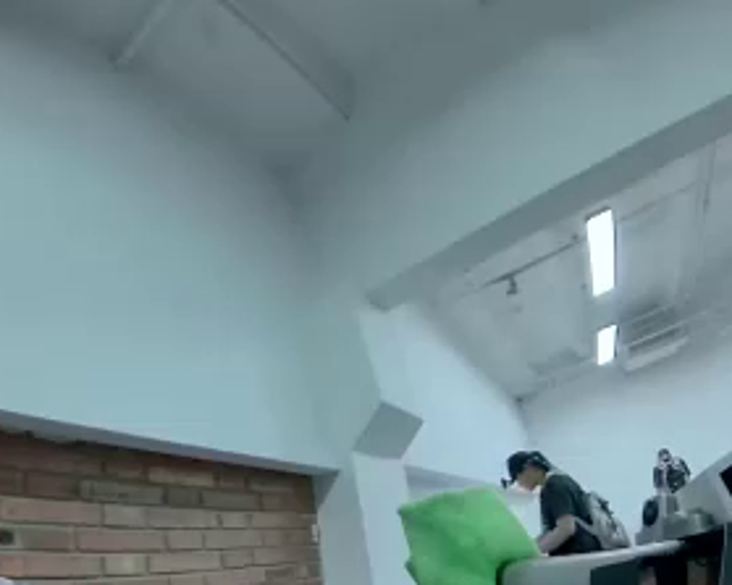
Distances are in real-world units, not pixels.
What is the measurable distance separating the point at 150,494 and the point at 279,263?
1126 mm

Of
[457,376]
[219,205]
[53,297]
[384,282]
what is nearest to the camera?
[53,297]

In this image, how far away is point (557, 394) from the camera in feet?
16.90

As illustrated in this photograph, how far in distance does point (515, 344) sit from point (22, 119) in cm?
448.3

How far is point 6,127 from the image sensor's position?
0.82m

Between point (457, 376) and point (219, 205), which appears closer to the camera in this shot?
point (219, 205)

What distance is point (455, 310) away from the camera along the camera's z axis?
3.65 meters

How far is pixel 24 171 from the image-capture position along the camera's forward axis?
31.78 inches

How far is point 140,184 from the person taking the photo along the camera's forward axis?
118.6 centimetres

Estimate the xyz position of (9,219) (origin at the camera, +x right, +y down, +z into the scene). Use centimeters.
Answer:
(-78.7, -23.2, 69.9)

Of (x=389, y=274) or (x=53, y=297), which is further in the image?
(x=389, y=274)

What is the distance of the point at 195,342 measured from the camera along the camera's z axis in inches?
40.37

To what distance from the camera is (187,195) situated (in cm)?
138.7

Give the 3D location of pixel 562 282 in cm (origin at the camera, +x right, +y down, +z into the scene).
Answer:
(176.8, -14.9, 374.8)

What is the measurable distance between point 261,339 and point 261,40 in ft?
4.68

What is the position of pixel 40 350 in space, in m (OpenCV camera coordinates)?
(-0.637, 0.081, 0.613)

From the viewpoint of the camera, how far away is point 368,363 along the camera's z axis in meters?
1.48

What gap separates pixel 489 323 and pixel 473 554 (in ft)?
12.88

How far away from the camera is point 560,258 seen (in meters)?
3.48

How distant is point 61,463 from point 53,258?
493 millimetres

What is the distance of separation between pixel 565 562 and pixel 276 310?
138.0cm

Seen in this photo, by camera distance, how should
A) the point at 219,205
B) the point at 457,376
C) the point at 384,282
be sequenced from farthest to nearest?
the point at 457,376 → the point at 384,282 → the point at 219,205

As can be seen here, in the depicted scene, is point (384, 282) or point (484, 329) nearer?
point (384, 282)
